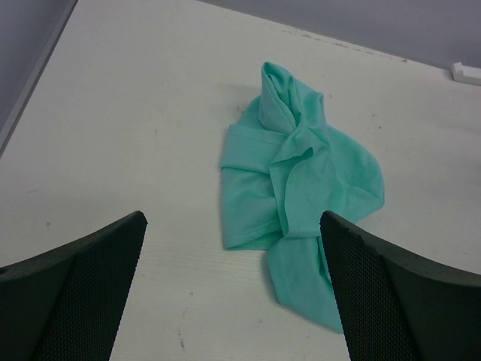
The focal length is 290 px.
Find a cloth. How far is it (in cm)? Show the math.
Location: (293, 168)
Edges: (222, 170), (363, 216)
Apparent size = √((363 - 222)² + (216 - 170)²) = 148 px
Actual size ≈ 20.4 cm
Depth = focal length · actual size / apparent size = 290 · 20.4 / 148 = 40.0 cm
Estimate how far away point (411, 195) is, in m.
0.501
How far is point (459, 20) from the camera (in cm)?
59.6
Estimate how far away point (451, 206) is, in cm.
51.2
